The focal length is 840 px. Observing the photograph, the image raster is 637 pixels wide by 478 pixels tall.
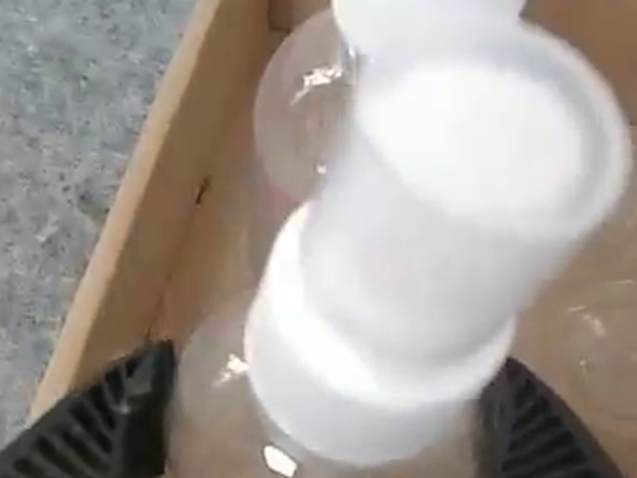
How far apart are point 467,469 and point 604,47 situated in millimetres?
164

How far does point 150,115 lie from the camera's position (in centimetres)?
18.1

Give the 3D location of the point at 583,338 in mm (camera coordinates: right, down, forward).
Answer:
(72, 27, 233)

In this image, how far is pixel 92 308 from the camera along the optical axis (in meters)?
0.161

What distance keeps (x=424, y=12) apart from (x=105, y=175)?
15.2cm

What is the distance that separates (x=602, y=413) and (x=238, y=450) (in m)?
0.146

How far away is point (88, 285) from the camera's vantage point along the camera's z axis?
16.3cm

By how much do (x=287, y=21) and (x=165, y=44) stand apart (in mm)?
41

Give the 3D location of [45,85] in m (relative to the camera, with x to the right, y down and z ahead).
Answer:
(-0.081, -0.046, 0.248)

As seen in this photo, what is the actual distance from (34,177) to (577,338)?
0.512 feet

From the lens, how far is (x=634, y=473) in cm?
21.9

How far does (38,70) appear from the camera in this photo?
0.819 ft

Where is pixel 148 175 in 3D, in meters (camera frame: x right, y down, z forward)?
(-0.035, -0.013, 0.175)

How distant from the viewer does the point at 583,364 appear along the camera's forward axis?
0.230 meters

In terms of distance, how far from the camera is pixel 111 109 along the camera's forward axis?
24.7 centimetres

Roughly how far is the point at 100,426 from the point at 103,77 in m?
0.168

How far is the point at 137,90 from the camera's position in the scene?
25.1cm

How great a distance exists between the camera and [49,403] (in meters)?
0.152
